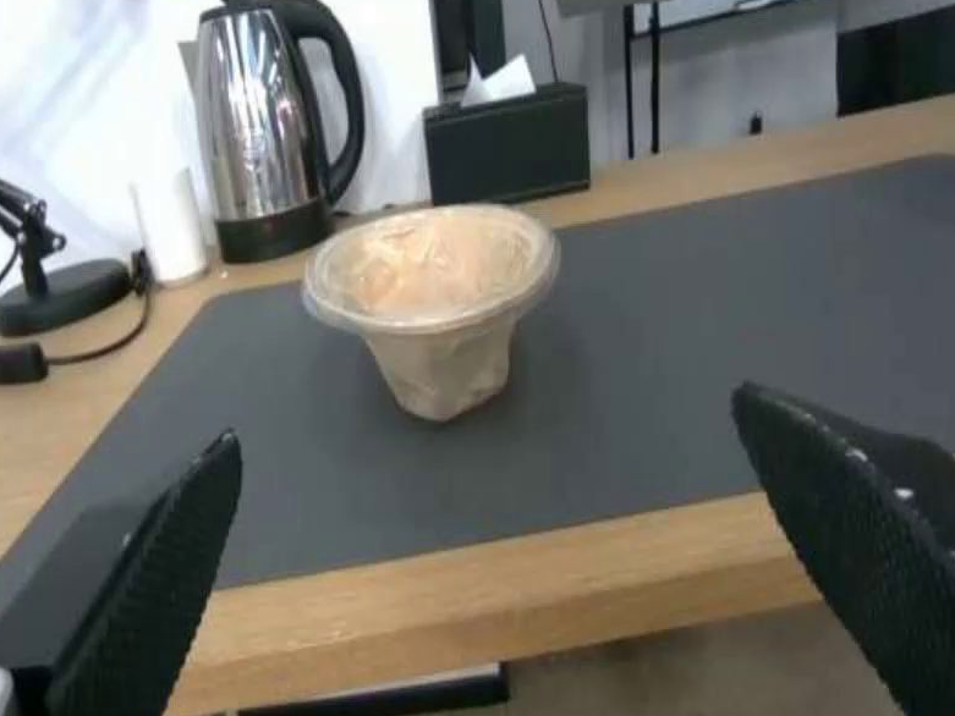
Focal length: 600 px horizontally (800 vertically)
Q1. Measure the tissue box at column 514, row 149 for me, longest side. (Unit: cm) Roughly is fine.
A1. 20 centimeters.

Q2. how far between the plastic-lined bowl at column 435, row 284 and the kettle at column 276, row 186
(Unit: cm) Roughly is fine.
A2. 36 centimeters.

